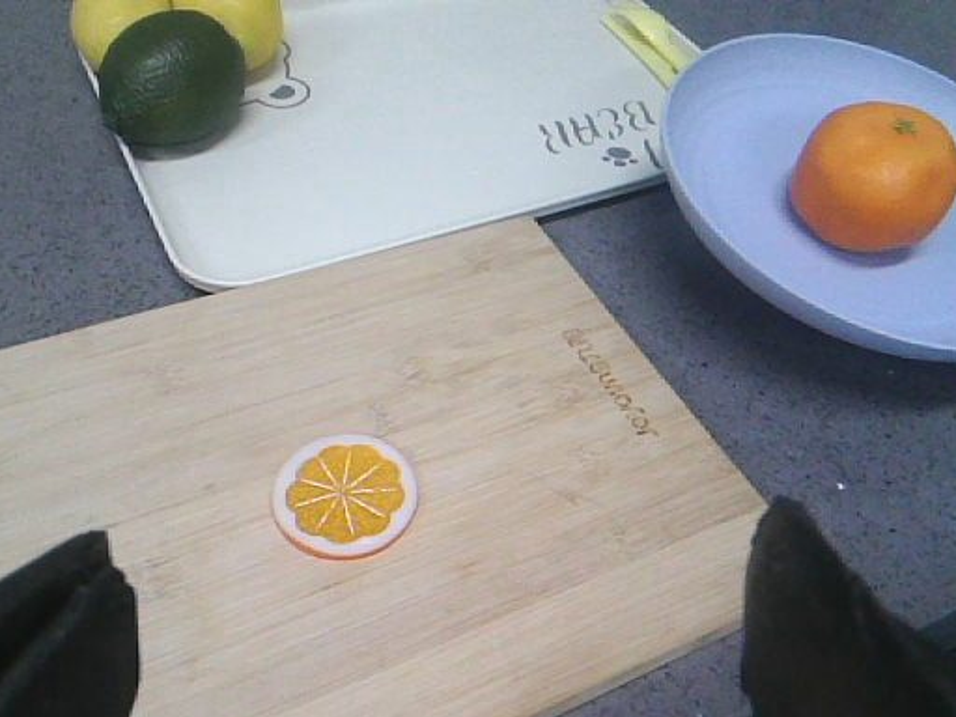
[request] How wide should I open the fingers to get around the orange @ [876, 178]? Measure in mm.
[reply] 72 millimeters.
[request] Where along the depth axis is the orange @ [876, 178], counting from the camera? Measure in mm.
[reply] 433 millimeters.
